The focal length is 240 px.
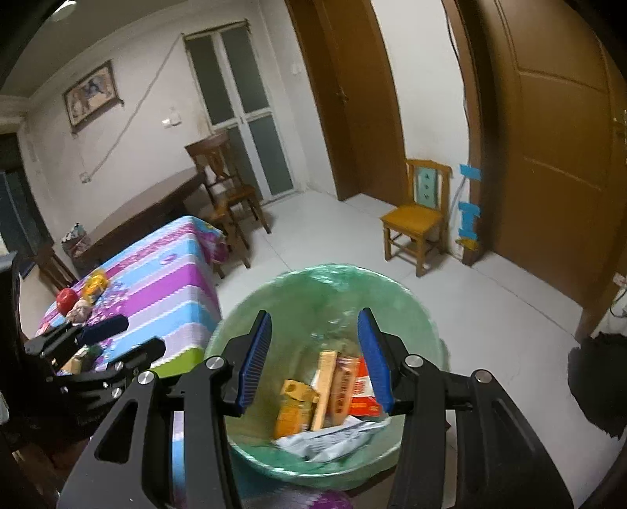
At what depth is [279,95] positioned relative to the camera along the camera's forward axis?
2210mm

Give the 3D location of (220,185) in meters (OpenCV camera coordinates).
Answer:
(-0.958, -0.763, 2.230)

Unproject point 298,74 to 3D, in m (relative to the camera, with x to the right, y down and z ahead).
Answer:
(-0.163, -1.809, 1.813)

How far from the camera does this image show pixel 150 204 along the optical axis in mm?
1096

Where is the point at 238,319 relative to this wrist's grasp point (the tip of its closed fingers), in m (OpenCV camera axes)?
(-0.097, 0.037, 0.154)

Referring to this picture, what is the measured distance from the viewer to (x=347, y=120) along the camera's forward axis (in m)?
1.945

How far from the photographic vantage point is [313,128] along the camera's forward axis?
212.9 cm

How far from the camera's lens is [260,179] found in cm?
264.0

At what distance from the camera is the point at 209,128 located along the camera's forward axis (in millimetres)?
2032

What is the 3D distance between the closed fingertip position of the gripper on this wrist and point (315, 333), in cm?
20.8

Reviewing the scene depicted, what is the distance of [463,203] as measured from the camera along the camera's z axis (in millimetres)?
1076

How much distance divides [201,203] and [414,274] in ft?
6.589

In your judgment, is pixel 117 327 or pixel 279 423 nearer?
pixel 117 327

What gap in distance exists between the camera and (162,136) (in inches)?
71.42

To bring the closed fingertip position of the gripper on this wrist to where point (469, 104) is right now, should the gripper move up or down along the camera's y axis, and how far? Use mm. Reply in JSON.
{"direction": "up", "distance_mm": 772}

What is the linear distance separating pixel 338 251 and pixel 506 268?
3.720 ft

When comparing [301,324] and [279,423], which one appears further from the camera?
[301,324]

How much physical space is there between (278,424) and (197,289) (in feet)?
0.796

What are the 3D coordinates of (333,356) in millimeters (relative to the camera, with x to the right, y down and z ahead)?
(25, 125, 298)

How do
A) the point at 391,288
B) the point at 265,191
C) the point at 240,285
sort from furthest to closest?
the point at 265,191
the point at 240,285
the point at 391,288

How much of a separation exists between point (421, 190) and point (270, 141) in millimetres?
1918

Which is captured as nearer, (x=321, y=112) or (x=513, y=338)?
(x=513, y=338)

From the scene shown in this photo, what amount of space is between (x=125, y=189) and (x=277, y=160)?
5.778 ft

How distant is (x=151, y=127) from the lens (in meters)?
1.701

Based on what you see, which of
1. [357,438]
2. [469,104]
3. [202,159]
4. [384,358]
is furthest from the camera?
[202,159]

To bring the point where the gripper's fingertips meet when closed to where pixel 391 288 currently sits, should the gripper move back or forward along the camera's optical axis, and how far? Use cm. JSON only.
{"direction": "forward", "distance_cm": 14.0}

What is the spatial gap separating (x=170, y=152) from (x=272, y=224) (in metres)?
1.339
